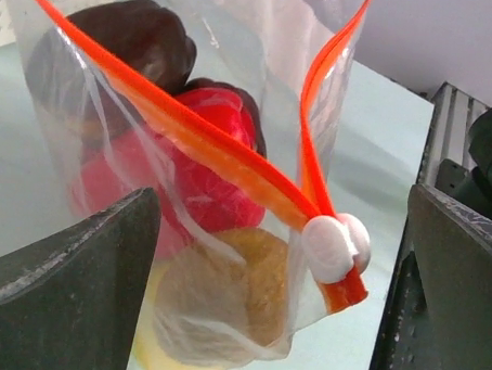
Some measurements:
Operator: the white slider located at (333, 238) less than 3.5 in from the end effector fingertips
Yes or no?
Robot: yes
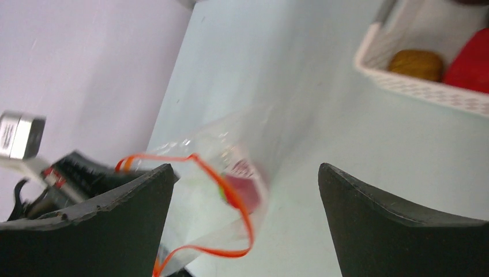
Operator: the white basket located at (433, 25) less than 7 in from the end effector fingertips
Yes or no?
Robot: no
